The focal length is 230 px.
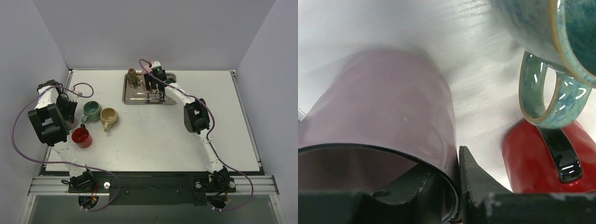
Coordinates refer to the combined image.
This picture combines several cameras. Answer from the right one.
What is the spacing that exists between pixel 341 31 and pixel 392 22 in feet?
0.105

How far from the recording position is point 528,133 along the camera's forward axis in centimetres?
19.9

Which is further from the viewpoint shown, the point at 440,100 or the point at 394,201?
the point at 440,100

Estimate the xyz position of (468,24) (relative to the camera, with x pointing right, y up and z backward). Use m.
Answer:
(0.015, 0.057, -0.151)

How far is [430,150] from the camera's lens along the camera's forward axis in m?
0.103

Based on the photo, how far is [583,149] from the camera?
6.71 inches

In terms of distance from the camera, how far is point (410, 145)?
97 millimetres

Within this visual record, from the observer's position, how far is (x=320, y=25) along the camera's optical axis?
144mm

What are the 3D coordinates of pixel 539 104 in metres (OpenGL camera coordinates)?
(0.056, 0.004, -0.134)

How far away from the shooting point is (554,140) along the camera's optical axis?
143 mm

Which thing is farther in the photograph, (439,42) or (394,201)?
(439,42)

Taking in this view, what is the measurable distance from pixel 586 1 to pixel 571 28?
0.018m

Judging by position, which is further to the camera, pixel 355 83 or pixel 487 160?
pixel 487 160

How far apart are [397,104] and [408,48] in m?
0.061

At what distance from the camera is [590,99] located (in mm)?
206

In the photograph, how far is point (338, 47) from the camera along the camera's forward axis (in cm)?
15.4

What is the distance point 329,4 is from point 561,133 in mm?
162

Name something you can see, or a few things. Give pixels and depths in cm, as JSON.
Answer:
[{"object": "mauve mug", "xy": [385, 109], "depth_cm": 10.6}]
